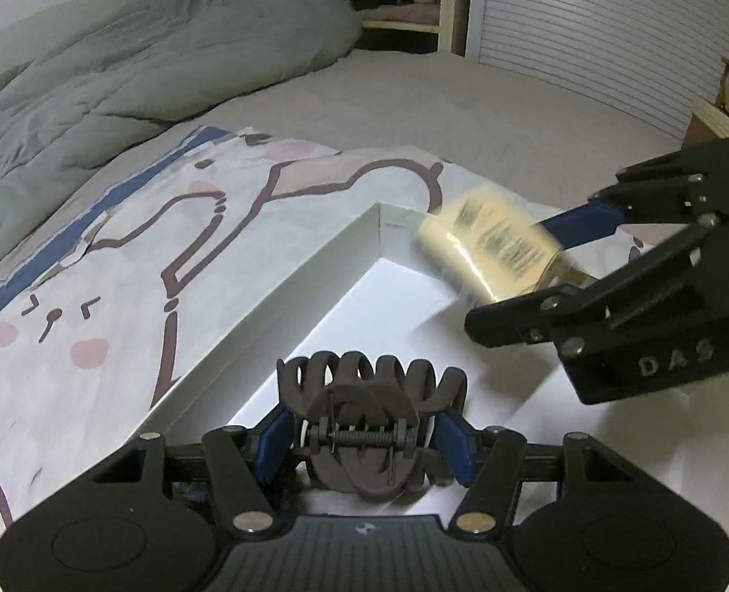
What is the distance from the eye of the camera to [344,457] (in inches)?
4.90

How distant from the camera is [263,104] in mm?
606

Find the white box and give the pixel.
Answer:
(284, 279)

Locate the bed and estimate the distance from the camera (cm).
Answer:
(416, 97), 61.4 cm

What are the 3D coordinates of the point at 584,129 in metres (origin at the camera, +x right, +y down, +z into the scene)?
(0.407, -0.320, 0.569)

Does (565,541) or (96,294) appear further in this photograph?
(96,294)

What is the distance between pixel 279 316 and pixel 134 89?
1.917 feet

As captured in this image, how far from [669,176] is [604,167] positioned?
43.2cm

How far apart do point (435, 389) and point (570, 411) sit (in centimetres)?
10.5

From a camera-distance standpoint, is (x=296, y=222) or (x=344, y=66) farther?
(x=344, y=66)

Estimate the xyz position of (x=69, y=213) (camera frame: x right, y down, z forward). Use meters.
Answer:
(-0.399, -0.122, 0.390)

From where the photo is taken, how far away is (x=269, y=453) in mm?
104

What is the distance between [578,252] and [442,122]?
34.7 centimetres

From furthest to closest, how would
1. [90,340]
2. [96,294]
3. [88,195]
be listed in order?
[88,195] → [96,294] → [90,340]

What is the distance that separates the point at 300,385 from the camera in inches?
5.70

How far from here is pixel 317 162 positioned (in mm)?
376

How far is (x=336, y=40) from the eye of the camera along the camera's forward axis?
81.1 centimetres

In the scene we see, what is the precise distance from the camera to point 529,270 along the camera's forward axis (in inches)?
6.01

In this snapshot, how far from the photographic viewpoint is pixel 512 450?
84 mm

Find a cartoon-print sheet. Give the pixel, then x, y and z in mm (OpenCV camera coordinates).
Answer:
[128, 238], at (-230, -61, 315)
